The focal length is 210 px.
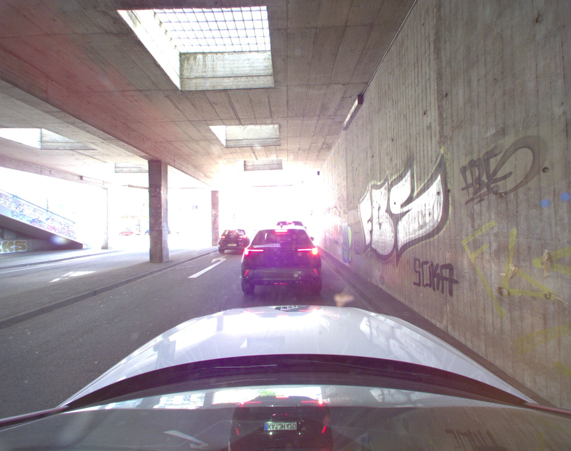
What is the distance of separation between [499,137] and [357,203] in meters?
4.29

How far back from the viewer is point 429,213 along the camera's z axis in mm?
3123

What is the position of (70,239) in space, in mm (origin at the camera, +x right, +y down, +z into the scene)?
(-15075, 1057, 14678)

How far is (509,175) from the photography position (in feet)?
6.48

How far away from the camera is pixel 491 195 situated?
85.3 inches

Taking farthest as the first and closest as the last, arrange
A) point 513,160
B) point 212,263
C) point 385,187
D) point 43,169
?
point 43,169 > point 212,263 > point 385,187 > point 513,160

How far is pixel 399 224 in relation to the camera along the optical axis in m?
3.94

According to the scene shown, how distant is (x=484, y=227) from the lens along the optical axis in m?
2.24

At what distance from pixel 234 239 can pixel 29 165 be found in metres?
11.1

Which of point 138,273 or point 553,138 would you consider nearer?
point 553,138

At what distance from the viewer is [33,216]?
41.2 ft

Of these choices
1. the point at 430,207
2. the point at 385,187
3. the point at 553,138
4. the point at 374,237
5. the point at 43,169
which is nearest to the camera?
the point at 553,138

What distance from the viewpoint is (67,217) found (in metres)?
16.3

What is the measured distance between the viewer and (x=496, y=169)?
6.88 feet

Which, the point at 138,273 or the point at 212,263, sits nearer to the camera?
the point at 138,273

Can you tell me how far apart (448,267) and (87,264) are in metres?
12.9

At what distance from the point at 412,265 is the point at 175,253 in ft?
40.7

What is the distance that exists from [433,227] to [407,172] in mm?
1100

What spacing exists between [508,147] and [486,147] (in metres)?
0.22

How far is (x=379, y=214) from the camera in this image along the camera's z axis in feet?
15.7

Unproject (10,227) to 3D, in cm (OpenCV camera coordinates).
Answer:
(-1647, 18, 1259)

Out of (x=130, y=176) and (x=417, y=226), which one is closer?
(x=417, y=226)

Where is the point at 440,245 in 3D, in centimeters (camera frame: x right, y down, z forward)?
(205, 29, 291)
